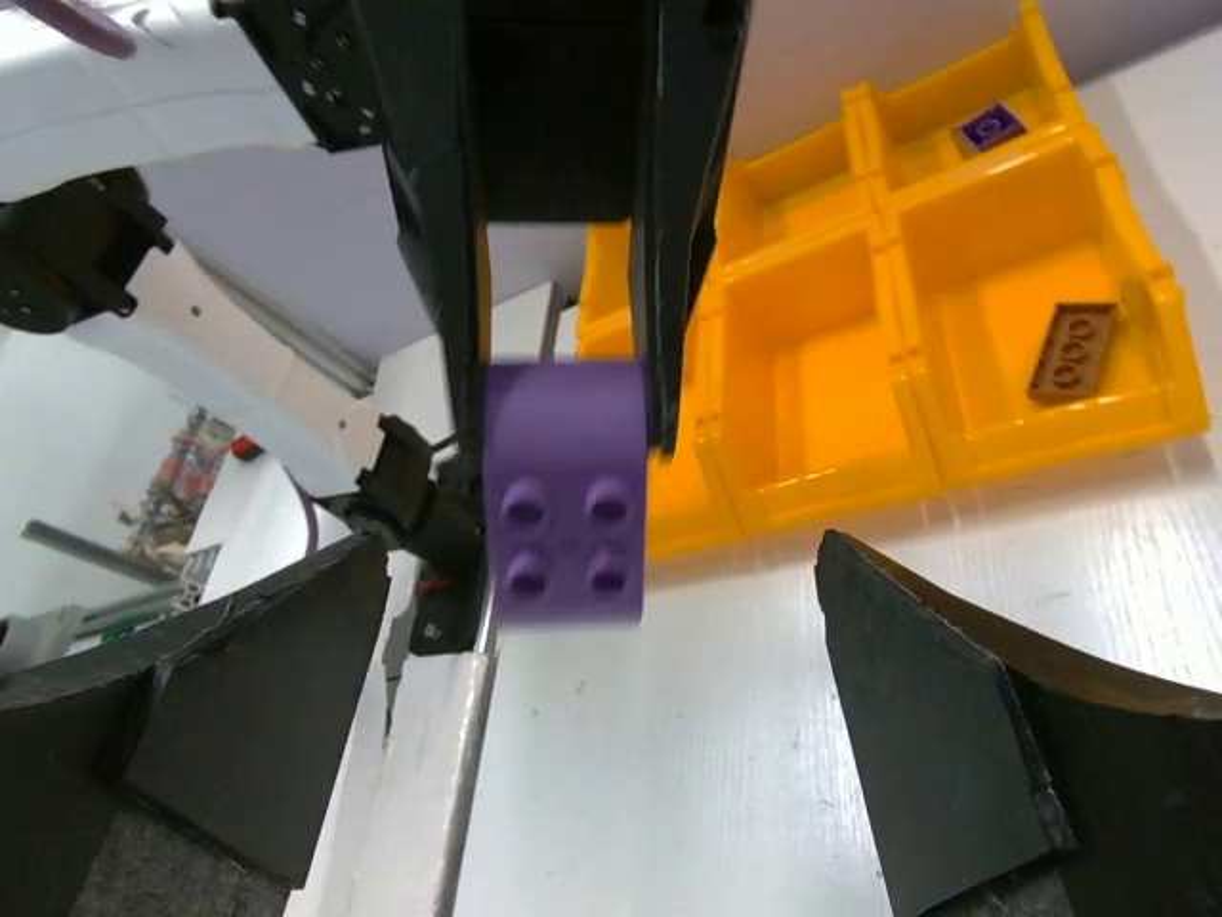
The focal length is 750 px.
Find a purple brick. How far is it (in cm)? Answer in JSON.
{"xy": [564, 495], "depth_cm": 14.2}
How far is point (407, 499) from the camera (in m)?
0.562
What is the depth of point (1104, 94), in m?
0.513
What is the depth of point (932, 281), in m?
0.491
